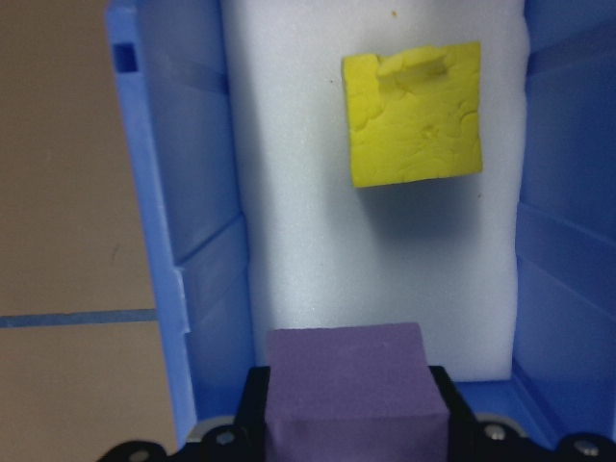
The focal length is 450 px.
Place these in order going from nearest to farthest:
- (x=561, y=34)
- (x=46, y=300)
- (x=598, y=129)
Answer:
1. (x=598, y=129)
2. (x=561, y=34)
3. (x=46, y=300)

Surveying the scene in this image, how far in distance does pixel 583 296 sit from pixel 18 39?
0.376 metres

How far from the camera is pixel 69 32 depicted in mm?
297

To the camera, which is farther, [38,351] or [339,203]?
[38,351]

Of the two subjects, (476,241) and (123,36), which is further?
(476,241)

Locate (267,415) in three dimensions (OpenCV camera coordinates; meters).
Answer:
(-0.012, 0.050, 0.120)

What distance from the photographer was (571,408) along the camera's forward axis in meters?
0.222

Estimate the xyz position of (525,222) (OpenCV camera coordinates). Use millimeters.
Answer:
(125, -5, 262)

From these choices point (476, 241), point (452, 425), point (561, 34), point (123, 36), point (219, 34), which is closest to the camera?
point (452, 425)

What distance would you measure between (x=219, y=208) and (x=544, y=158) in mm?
178

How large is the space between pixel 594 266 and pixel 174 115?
7.67 inches

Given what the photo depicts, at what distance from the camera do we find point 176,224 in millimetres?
194

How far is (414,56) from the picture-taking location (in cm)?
20.0

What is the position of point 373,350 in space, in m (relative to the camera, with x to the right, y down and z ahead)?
(0.021, 0.041, 0.152)

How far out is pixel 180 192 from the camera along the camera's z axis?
0.652ft

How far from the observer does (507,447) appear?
10.4 centimetres

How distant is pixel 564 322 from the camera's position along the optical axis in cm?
22.5

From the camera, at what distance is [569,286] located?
0.714 feet

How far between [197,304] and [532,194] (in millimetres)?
193

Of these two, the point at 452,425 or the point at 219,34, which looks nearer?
the point at 452,425

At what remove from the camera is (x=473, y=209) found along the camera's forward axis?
27.4cm

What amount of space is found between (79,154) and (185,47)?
6.28 inches

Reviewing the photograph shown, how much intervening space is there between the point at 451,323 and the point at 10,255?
1.087 ft
